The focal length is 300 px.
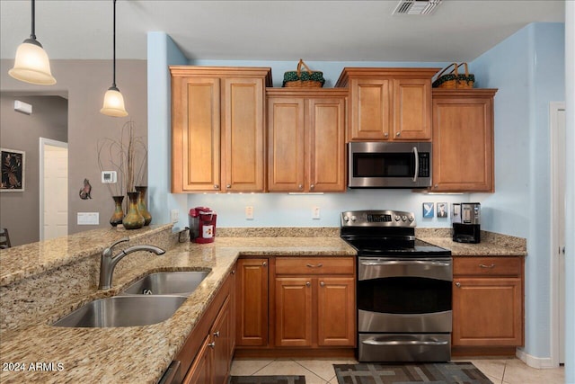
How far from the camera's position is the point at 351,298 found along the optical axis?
8.09ft

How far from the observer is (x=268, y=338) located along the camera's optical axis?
2.46 metres

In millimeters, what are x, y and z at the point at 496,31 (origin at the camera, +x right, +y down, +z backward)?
(1743, -1342, -2543)

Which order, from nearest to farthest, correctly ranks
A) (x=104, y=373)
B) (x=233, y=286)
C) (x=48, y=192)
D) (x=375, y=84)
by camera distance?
(x=104, y=373) < (x=233, y=286) < (x=375, y=84) < (x=48, y=192)

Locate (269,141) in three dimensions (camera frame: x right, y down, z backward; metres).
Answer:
(-0.17, -0.46, -2.79)

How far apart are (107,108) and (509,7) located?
2930mm

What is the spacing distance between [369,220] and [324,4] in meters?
1.92

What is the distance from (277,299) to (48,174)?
12.8 ft

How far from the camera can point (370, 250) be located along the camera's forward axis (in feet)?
8.07

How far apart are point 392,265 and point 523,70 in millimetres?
1948

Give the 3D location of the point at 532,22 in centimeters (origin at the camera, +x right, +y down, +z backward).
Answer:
(194, -135, -242)

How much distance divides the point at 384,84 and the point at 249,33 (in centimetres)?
125

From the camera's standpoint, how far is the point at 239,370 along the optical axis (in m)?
2.36

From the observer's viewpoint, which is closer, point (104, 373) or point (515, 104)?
point (104, 373)

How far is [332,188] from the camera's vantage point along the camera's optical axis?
2.80 m

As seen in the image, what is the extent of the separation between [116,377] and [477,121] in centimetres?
320

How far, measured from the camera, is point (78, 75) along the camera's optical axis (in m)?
3.03

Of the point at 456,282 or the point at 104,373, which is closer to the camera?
the point at 104,373

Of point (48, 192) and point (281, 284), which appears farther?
point (48, 192)

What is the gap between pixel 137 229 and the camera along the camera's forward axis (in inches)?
88.3

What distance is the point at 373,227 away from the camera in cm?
304

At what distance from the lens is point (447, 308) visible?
2438 mm

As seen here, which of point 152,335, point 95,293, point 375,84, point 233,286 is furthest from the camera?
point 375,84
